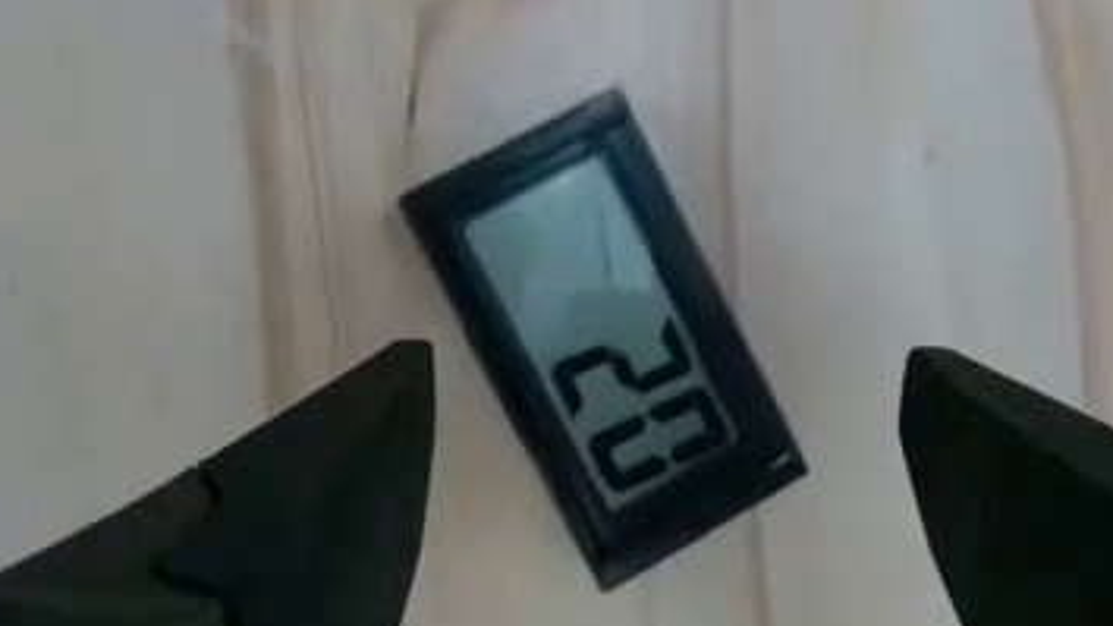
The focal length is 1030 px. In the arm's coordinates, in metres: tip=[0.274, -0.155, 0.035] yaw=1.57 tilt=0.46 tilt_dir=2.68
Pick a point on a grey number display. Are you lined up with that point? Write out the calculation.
Grey number display: pixel (598, 341)
Spot straight below the gripper: (596, 356)
Error right in the picture ≈ 0.000 m
Error up in the picture ≈ 0.002 m
Picture right, in the arm's axes = (cos(yaw), sin(yaw)) = (cos(1.57), sin(1.57)) = (0.001, 1.000)
Picture up, in the arm's axes = (-sin(yaw), cos(yaw)) = (-1.000, 0.001)
Move = error right × picture right + error up × picture up = 0.000 × (0.001, 1.000) + 0.002 × (-1.000, 0.001) = (-0.002, 0.000) m
Target = tip + move = (0.274, -0.155) + (-0.002, 0.000) = (0.272, -0.155) m
Length of the move = √((-0.002)² + 0.000²) = 0.002 m
Lined up (within 0.02 m)? 0.002 < 0.02, so yes
